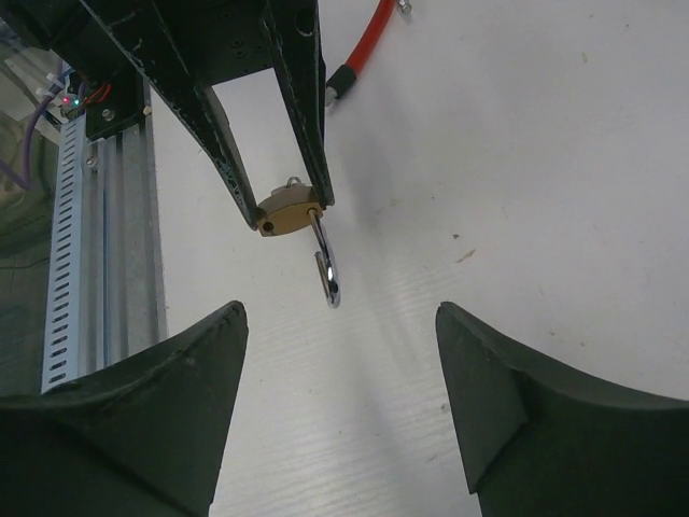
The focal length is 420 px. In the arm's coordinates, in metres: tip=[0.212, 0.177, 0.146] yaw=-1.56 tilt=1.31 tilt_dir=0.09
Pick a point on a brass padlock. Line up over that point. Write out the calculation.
Brass padlock: at (283, 212)
Where the gripper would land: (405, 370)
Gap right in the image ≈ -0.031 m
Gap up in the image ≈ 0.051 m
Image right, in the arm's axes = (cos(yaw), sin(yaw)) = (cos(-1.56), sin(-1.56)) = (0.011, -1.000)
Image up, in the arm's axes = (-sin(yaw), cos(yaw)) = (1.000, 0.011)
Move = gap right · image right + gap up · image up = -0.031 · (0.011, -1.000) + 0.051 · (1.000, 0.011) = (0.051, 0.032) m
New position = tip + move = (0.212, 0.177) + (0.051, 0.032) = (0.263, 0.209) m
Length of the move = √(0.051² + 0.032²) = 0.060 m
Lined up before moving (within 0.02 m)? 0.060 ≥ 0.02, so no
